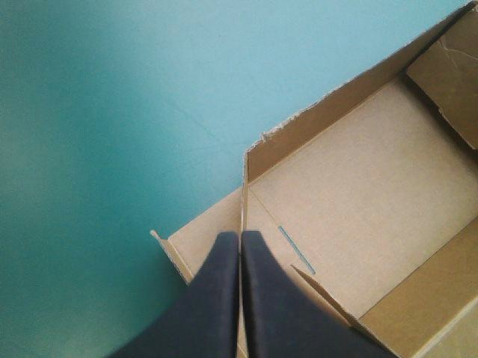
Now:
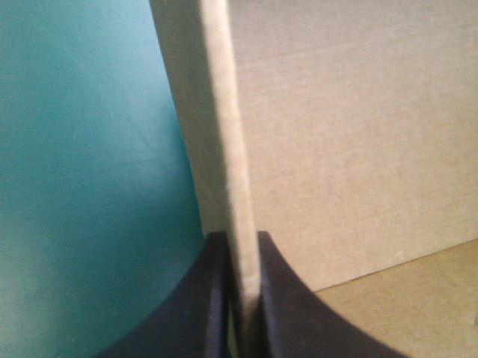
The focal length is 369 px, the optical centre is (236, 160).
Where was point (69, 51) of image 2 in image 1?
[175, 95]
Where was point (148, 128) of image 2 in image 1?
[226, 128]
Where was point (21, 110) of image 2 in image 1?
[155, 131]
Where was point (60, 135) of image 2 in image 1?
[178, 141]
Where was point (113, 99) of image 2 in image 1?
[203, 115]
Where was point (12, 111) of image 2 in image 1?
[150, 132]
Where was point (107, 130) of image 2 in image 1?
[203, 133]
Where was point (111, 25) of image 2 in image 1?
[195, 76]
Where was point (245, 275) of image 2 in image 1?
moved
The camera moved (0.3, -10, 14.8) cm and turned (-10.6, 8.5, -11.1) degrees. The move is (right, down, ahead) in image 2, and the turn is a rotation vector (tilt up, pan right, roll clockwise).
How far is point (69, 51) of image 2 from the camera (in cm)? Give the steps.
Match in image 1: (175, 95)
Lens distortion: small
Without the rotation = (175, 95) rotated by (10.6, -8.5, 11.1) degrees = (134, 1)
Shift in x = 134 − 69 = 65 px
Pixels from centre = 134 − 236 = -102 px
Depth = (focal length × move right − pixels from centre × move ahead) ÷ shift = (369 × 0.3 − (-102) × 14.8) ÷ 65 = (110.7 − (-1509.6)) ÷ 65 = 1620.3 ÷ 65 = 24.9 cm
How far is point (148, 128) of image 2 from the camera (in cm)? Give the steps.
Match in image 1: (226, 128)
Lens distortion: small
Without the rotation = (226, 128) rotated by (10.6, -8.5, 11.1) degrees = (183, 50)
Shift in y = 50 − 128 = -78 px
Pixels from centre = 50 − 160 = -110 px
Depth = (focal length × move down − pixels from centre × move ahead) ÷ shift = (369 × (-10) − (-110) × 14.8) ÷ (-78) = (-3690 − (-1628)) ÷ (-78) = -2062 ÷ (-78) = 26.4 cm
